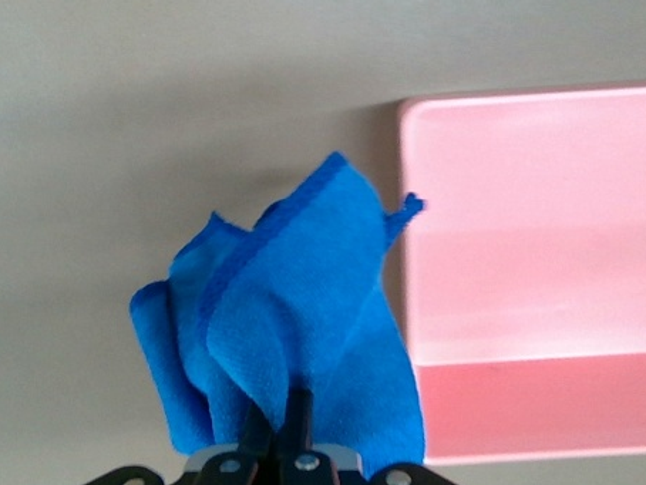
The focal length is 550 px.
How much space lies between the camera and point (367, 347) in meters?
0.166

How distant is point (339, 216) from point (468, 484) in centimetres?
42.9

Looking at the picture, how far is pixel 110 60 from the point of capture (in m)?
0.380

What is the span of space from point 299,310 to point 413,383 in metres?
0.043

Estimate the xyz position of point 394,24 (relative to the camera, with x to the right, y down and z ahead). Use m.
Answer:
(0.049, -0.149, 0.369)

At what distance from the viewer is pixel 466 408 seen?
16.45 inches

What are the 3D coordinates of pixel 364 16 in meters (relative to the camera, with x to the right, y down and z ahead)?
(0.029, -0.154, 0.368)

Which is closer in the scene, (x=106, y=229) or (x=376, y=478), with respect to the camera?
(x=376, y=478)

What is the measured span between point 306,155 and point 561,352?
266mm

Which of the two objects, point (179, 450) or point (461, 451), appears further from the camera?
point (461, 451)

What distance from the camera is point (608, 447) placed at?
0.377m

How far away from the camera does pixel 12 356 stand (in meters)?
0.471

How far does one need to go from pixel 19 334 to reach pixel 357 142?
326 millimetres

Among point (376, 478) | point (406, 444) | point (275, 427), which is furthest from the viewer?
point (406, 444)

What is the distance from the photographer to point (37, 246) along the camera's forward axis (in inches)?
17.05

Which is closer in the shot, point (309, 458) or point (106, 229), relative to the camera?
point (309, 458)

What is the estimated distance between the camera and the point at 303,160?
0.405 m

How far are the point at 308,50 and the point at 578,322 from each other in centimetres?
30.2

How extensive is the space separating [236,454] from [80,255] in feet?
1.178

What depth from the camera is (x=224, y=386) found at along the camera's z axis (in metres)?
0.152

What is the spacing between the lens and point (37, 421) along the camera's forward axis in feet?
1.626

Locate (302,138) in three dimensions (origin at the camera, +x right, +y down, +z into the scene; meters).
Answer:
(-0.015, -0.076, 0.399)

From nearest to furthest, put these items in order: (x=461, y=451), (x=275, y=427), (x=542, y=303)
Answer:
1. (x=275, y=427)
2. (x=461, y=451)
3. (x=542, y=303)
